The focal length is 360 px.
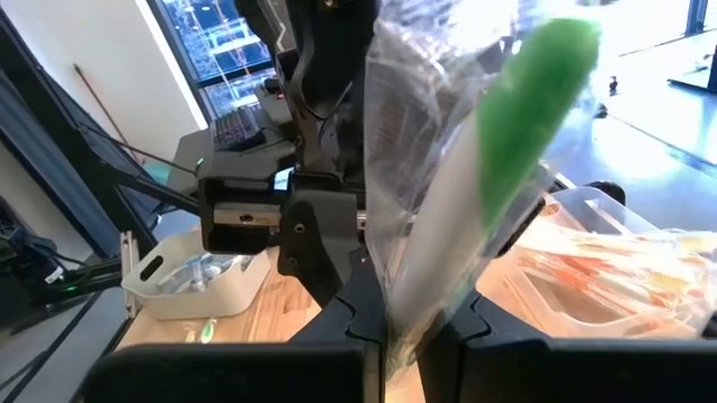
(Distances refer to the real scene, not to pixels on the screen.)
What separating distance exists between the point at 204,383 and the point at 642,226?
0.452 metres

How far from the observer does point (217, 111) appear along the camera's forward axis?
3649mm

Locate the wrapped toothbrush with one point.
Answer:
(420, 284)

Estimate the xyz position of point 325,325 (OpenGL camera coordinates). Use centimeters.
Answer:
(-0.7, -2.1, -6.3)

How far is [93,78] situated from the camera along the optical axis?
3095 millimetres

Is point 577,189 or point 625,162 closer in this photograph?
point 577,189

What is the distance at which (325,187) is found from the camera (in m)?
0.180

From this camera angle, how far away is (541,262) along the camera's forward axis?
417 millimetres

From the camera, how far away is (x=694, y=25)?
3.192 m

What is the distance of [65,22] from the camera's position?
2878 millimetres

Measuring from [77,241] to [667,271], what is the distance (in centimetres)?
312.0

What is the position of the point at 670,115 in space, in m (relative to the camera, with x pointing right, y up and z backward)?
(2.009, 0.563, -2.365)

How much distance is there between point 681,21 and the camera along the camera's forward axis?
319.7cm

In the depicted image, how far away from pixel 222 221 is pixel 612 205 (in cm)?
43.7

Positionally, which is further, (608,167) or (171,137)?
(171,137)

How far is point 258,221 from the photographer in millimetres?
182

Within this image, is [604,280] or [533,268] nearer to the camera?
[604,280]

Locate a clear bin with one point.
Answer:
(627, 258)

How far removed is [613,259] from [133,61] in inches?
148.32
